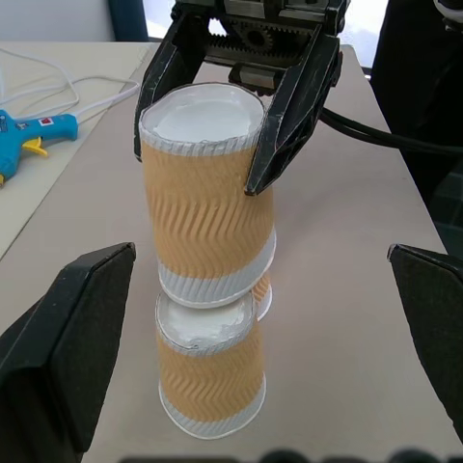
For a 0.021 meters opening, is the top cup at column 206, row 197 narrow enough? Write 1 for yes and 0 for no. 0
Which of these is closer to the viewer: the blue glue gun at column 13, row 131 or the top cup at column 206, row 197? The top cup is closer to the camera.
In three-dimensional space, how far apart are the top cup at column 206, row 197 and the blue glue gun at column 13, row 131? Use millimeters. I get 397 millimeters.
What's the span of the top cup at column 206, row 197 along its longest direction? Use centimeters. It comes to about 9.5 centimeters.
